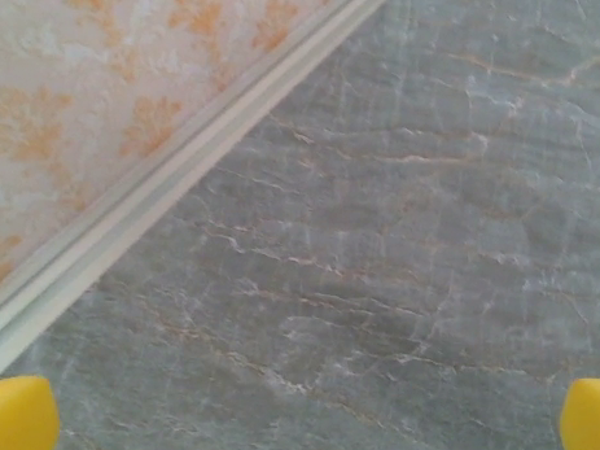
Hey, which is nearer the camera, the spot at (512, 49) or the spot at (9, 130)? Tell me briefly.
The spot at (9, 130).
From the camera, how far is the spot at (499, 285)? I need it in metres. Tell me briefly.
It's about 0.248 metres away.
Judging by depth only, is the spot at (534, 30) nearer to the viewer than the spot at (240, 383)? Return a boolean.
false
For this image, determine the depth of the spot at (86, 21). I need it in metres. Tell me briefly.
Somewhere near 0.280 metres.
